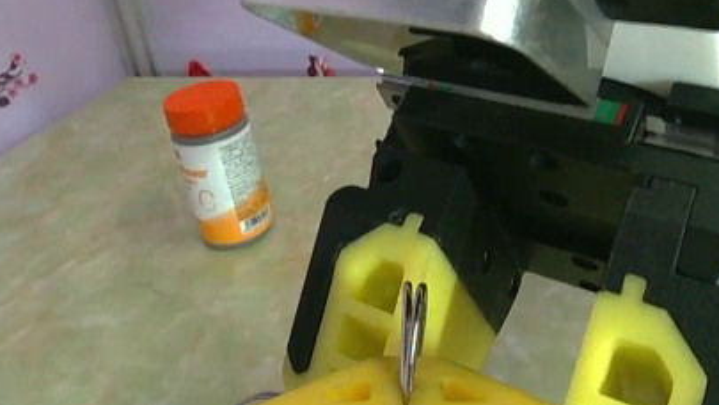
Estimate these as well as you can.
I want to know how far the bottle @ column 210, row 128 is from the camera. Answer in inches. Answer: 17.8 in
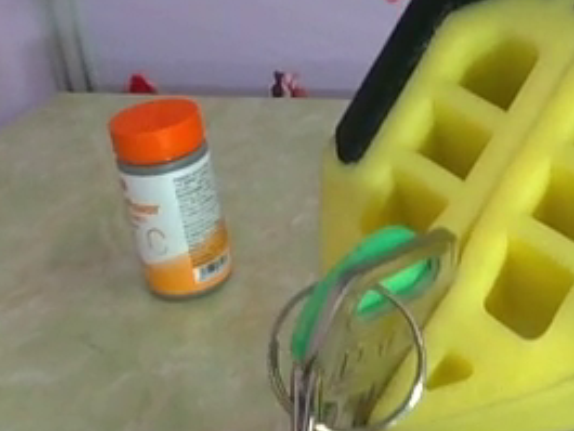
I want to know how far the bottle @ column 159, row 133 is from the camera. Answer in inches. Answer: 18.0 in
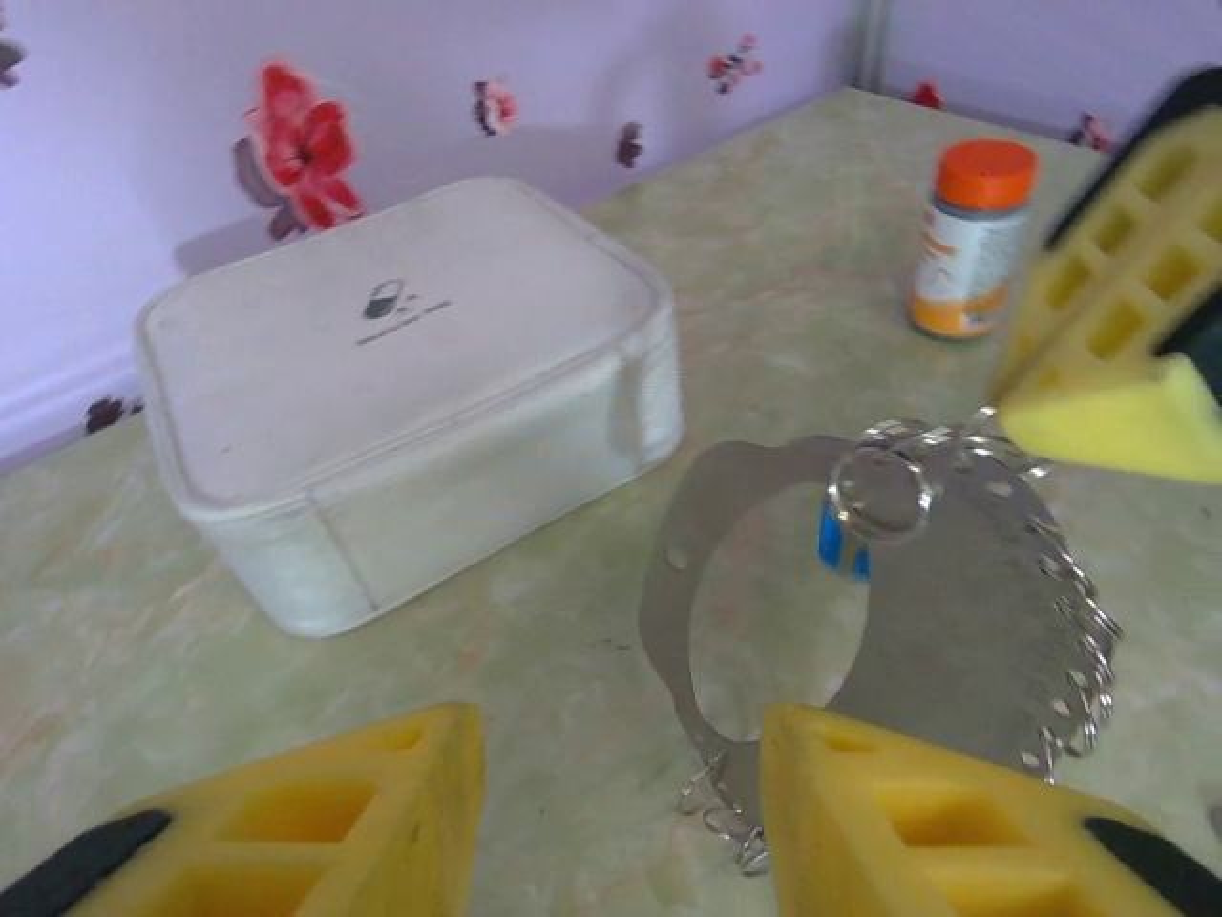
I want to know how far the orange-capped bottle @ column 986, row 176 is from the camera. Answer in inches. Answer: 15.9 in
